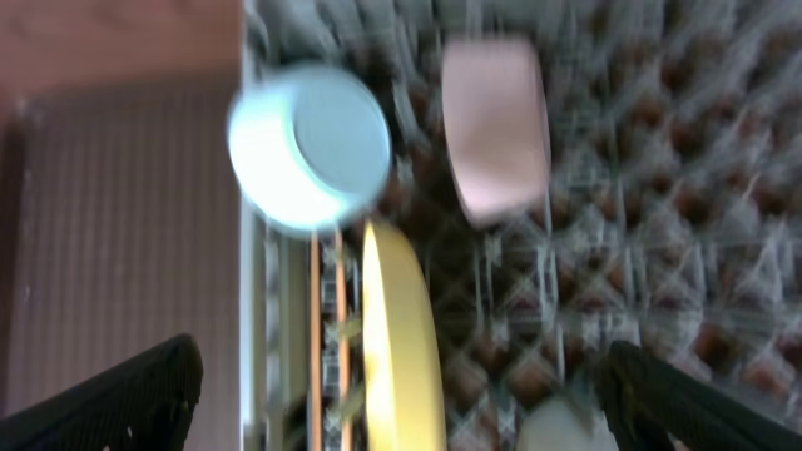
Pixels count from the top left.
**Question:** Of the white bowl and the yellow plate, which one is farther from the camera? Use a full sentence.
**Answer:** Checking the yellow plate against the white bowl, the farther from the camera turns out to be the white bowl.

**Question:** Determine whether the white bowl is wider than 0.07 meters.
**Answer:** yep

